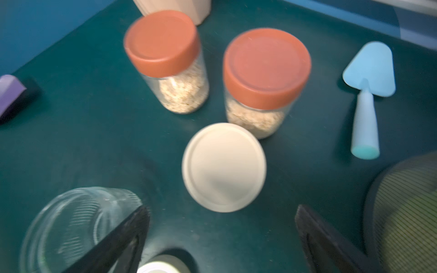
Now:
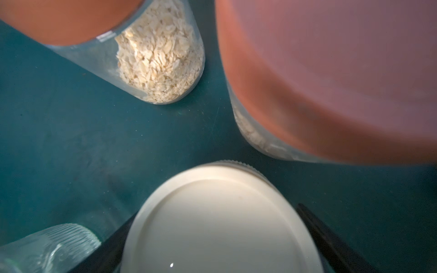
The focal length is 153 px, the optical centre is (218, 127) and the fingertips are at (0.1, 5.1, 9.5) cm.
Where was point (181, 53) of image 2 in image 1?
[200, 84]
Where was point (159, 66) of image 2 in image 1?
[189, 90]
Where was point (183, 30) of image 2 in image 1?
[201, 74]
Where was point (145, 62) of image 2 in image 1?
[180, 88]
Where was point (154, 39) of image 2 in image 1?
[186, 78]
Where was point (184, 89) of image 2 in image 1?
[198, 104]
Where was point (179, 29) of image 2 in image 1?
[199, 74]
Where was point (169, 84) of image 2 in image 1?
[192, 100]
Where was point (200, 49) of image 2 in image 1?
[208, 84]
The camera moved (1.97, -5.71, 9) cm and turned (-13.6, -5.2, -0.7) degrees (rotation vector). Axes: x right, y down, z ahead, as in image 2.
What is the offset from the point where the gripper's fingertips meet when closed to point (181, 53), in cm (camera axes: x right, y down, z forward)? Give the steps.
Same point in image 1: (200, 84)
Lens distortion: small
Corrected for the turn = (200, 84) rotated by (13.6, 5.2, 0.7) degrees = (214, 41)
Disparity in x = 214 - 181 = 33 px
Pixels from centre = 214 - 218 = -4 px
Depth = (focal length * move right - pixels from centre * move ahead) / disparity = (153 * 1.97 - (-4) * 9) / 33 = (301.41 - (-36)) / 33 = 337.41 / 33 = 10.2 cm
Right of the camera ~ -2.5 cm
Down from the camera ~ -4.6 cm
From the fingertips = (right, down, depth) - fingertips = (-2.5, -4.6, 10.2) - (0.1, 5.1, 9.5) = (-2.6, -9.7, 0.7) cm
Between the fingers? no
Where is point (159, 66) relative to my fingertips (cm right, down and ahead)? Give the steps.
Same point in image 1: (189, 90)
Lens distortion: small
Corrected for the turn = (189, 90) rotated by (13.6, 5.2, 0.7) degrees = (202, 49)
Disparity in x = 202 - 159 = 43 px
Pixels from centre = 202 - 218 = -16 px
Depth = (focal length * move right - pixels from centre * move ahead) / disparity = (153 * 1.97 - (-16) * 9) / 43 = (301.41 - (-144)) / 43 = 445.41 / 43 = 10.4 cm
Right of the camera ~ -4.0 cm
Down from the camera ~ -3.9 cm
From the fingertips = (right, down, depth) - fingertips = (-4.0, -3.9, 10.4) - (0.1, 5.1, 9.5) = (-4.1, -9.0, 0.9) cm
Between the fingers? no
